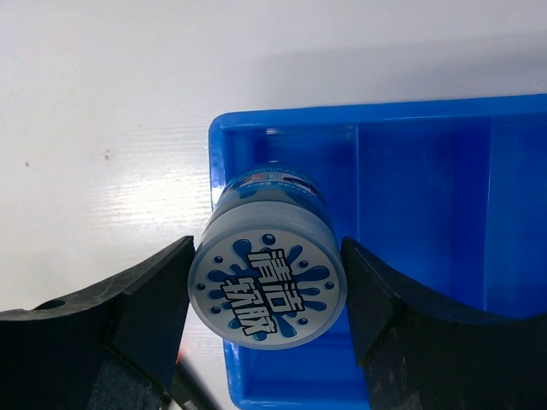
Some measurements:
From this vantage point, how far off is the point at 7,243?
32.3 centimeters
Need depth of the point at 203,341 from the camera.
31.5 centimeters
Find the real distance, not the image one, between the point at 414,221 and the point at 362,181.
5.4 centimeters
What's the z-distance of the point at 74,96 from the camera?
29.6 centimeters
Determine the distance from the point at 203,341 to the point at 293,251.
24.0 centimeters
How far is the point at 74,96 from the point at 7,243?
16.0 centimeters
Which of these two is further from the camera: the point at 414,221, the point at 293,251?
The point at 414,221
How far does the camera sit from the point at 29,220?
31.8 centimeters
